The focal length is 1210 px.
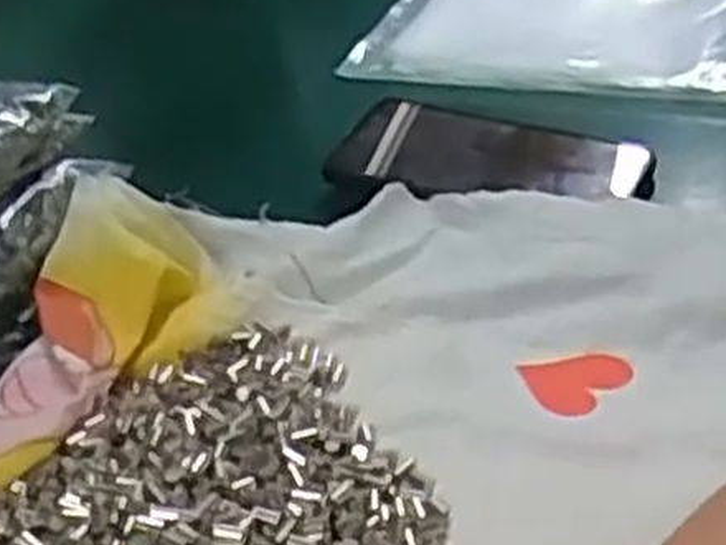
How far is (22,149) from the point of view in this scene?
0.575 meters

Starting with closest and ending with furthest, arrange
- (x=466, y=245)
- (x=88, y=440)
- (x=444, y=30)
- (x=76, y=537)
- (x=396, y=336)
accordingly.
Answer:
(x=76, y=537)
(x=88, y=440)
(x=396, y=336)
(x=466, y=245)
(x=444, y=30)

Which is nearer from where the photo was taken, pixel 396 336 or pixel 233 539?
pixel 233 539

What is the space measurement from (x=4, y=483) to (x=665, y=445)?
253mm

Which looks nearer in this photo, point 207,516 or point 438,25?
point 207,516

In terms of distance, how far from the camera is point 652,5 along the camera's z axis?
78.4cm

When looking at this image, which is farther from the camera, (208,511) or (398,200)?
(398,200)

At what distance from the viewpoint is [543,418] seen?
0.489 m

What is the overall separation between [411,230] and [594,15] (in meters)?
0.262

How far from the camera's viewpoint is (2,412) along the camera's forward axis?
0.495 m

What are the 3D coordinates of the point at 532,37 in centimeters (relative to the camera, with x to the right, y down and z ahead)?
(10.9, -14.9, 77.4)

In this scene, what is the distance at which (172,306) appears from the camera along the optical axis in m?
0.587

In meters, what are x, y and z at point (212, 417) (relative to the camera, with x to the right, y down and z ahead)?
(-0.059, 0.057, 0.483)

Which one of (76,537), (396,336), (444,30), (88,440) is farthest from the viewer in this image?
(444,30)

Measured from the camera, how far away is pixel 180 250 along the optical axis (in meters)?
0.589

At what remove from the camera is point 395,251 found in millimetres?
600

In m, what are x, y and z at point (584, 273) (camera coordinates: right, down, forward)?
(0.103, 0.001, 0.557)

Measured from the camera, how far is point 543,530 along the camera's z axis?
44.0 cm

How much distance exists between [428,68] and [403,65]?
1.6 centimetres

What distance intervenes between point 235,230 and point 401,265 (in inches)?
3.48

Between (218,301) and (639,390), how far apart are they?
0.208 meters

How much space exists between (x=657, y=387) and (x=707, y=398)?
0.069 ft

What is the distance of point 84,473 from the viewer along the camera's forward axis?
1.533 ft
